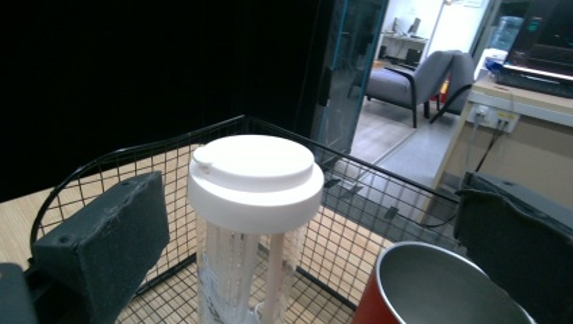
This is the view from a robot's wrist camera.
Nearer to camera: the white-lidded cup located at (254, 178), or the red cup located at (433, 289)? Answer in JSON.
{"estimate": "white-lidded cup"}

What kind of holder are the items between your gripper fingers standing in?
They are standing in a black wire basket.

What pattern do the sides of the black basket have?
The sides have a grid pattern of thin crossing wires.

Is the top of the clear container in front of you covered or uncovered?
Covered by a lid

